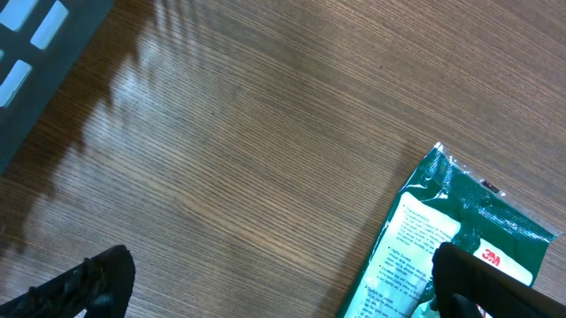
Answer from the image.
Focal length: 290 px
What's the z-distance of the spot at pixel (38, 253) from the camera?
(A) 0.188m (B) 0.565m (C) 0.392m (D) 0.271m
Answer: A
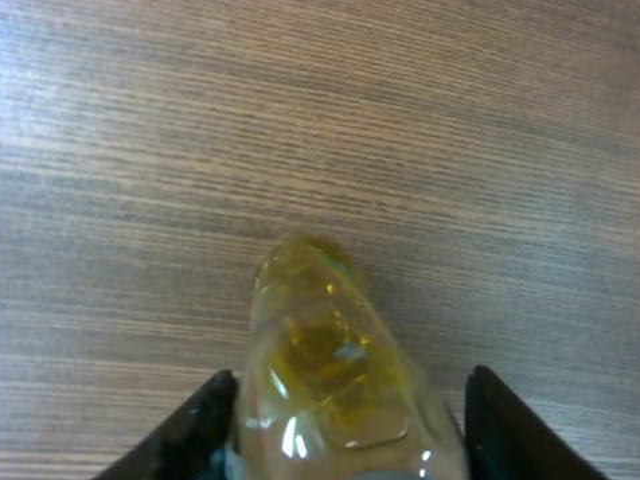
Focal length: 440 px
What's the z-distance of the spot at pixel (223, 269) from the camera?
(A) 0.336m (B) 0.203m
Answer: B
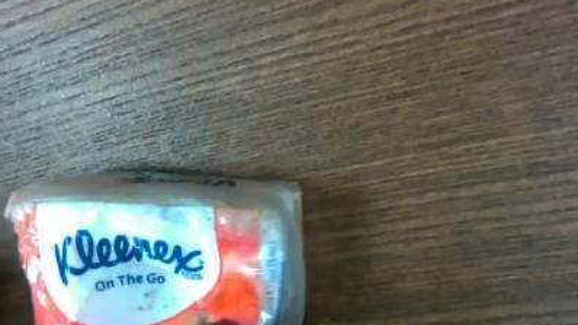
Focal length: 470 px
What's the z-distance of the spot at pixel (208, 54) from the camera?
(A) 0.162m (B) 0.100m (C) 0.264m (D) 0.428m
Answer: B
